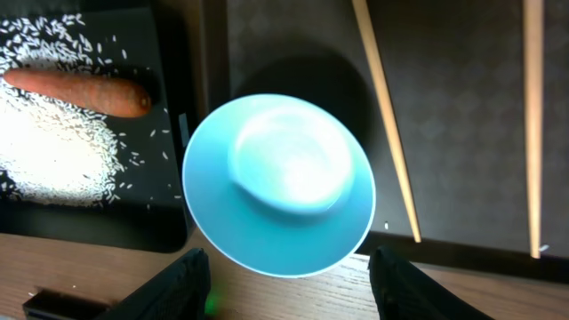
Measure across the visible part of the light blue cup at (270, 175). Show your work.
Physical span: about 11.5 cm
Edges: (222, 106), (334, 264)
Span in the image = sqrt((334 - 222)^2 + (264 - 106)^2) = 194 px
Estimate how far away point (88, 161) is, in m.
0.26
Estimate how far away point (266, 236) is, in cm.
21.1
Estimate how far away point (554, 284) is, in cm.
18.4
